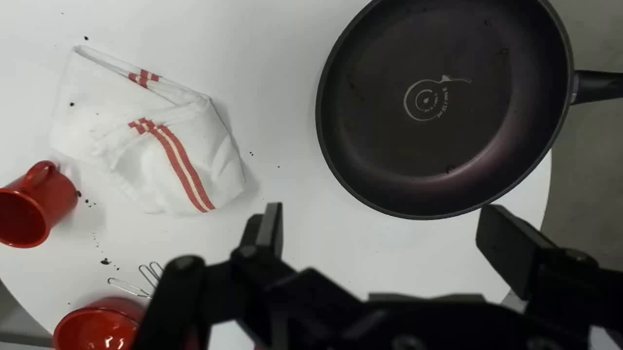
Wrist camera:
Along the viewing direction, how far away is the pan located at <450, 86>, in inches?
18.9 inches
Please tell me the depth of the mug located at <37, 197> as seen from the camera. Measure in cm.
46.5 centimetres
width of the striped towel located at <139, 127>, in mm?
164 millimetres
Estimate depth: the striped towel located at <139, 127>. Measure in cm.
45.5 centimetres
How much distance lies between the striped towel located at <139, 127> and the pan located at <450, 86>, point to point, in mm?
411 millimetres
